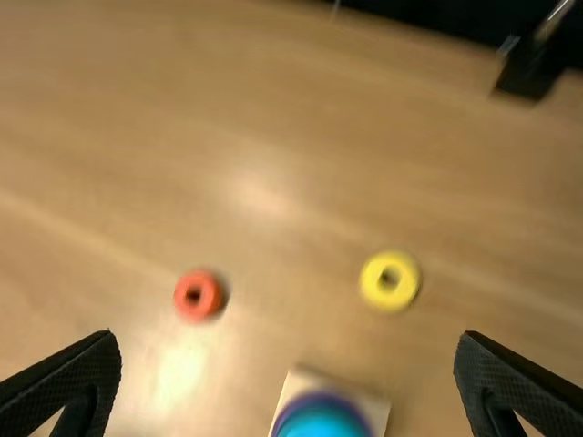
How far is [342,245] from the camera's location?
12.97 inches

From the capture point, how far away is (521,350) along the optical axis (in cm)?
28.7

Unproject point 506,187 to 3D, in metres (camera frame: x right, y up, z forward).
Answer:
(0.206, 0.031, 0.328)

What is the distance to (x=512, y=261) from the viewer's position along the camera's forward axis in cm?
30.8

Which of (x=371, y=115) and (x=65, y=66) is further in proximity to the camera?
(x=65, y=66)

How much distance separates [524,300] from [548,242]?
5.8 cm

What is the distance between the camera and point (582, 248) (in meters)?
0.30

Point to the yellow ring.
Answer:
(390, 280)

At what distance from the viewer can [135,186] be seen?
1.221ft

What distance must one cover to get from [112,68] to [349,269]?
364mm

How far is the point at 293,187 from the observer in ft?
1.15

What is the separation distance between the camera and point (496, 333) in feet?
0.96

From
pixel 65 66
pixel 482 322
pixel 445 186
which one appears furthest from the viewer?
pixel 65 66

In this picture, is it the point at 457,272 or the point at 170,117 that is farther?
the point at 170,117

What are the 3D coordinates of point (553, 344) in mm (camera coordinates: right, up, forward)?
(219, -102, 286)

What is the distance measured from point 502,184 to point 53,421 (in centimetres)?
46.2

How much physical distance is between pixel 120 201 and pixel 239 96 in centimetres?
17.0

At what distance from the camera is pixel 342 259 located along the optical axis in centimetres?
32.6
